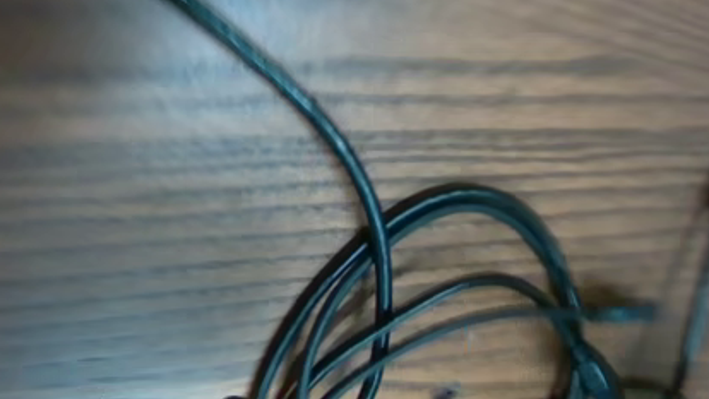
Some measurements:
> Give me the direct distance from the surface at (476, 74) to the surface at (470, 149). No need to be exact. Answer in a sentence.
It comes to 1 inch.
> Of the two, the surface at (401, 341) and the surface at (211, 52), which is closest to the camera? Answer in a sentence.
That would be the surface at (211, 52).
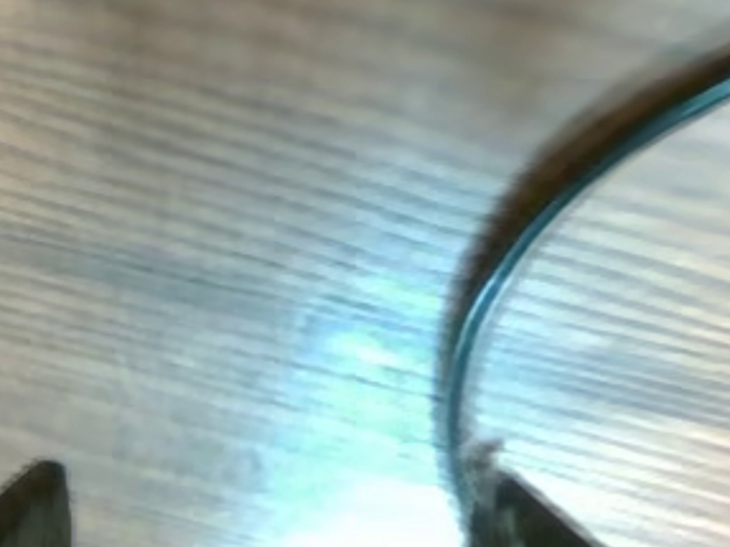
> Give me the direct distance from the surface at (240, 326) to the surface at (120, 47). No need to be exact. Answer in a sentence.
It comes to 2 inches.
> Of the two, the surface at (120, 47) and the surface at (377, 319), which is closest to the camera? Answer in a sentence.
That would be the surface at (120, 47).
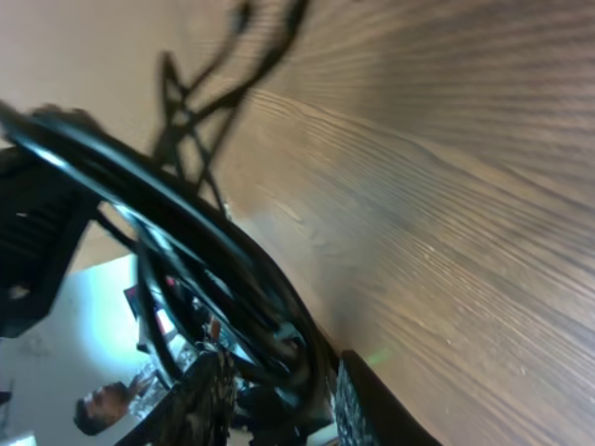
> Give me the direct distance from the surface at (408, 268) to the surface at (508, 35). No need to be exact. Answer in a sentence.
It comes to 8 inches.
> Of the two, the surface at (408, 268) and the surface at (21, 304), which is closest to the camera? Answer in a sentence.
That would be the surface at (21, 304).
